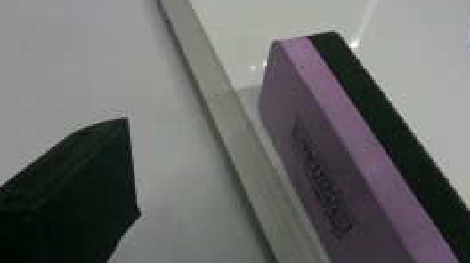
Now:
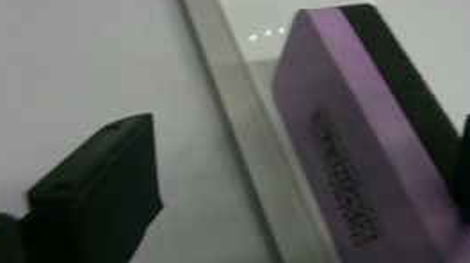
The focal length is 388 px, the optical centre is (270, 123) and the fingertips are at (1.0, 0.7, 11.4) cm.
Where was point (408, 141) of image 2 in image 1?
[369, 144]
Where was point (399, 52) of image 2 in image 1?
[360, 70]
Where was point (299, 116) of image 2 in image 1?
[282, 131]
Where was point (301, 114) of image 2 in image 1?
[284, 129]
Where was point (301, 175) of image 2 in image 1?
[288, 183]
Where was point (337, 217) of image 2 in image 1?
[321, 217]
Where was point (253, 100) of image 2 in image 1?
[243, 122]
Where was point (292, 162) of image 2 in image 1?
[280, 173]
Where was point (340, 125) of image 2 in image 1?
[314, 134]
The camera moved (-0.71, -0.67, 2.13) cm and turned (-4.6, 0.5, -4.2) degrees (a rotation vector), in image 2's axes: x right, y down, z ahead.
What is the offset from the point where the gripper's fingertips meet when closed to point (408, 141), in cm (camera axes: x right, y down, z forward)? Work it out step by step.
In image 1: (369, 144)
Lens distortion: small
Without the rotation = (369, 144) rotated by (4.6, -0.5, 4.2) degrees = (365, 120)
Shift in x = 365 - 408 = -43 px
Pixels from centre = 365 - 270 = 95 px
Depth = (focal length * move right - pixels from centre * move ahead) / shift = (388 * (-0.71) - 95 * 2.13) / (-43) = (-275.48 - 202.35) / (-43) = -477.83 / (-43) = 11.1 cm
Right of the camera = (x - centre x) * depth / focal length = (408 - 270) * 11.1 / 388 = 3.9 cm
Down from the camera = (y - centre y) * depth / focal length = (141 - 123) * 11.1 / 388 = 0.5 cm
Offset = (right, down, depth) - fingertips = (3.9, 0.5, 11.1) - (1.0, 0.7, 11.4) = (2.9, -0.2, -0.3) cm
If I closed now, would that point be between the fingertips? maybe
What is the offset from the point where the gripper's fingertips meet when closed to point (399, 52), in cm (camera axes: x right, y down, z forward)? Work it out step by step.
In image 1: (360, 70)
Lens distortion: small
Without the rotation = (360, 70) rotated by (4.6, -0.5, 4.2) degrees = (362, 45)
Shift in x = 362 - 399 = -37 px
Pixels from centre = 362 - 270 = 92 px
Depth = (focal length * move right - pixels from centre * move ahead) / shift = (388 * (-0.71) - 92 * 2.13) / (-37) = (-275.48 - 195.96) / (-37) = -471.44 / (-37) = 12.7 cm
Right of the camera = (x - centre x) * depth / focal length = (399 - 270) * 12.7 / 388 = 4.2 cm
Down from the camera = (y - centre y) * depth / focal length = (52 - 123) * 12.7 / 388 = -2.3 cm
Offset = (right, down, depth) - fingertips = (4.2, -2.3, 12.7) - (1.0, 0.7, 11.4) = (3.2, -3.0, 1.3) cm
If I closed now, would that point be between the fingertips? no
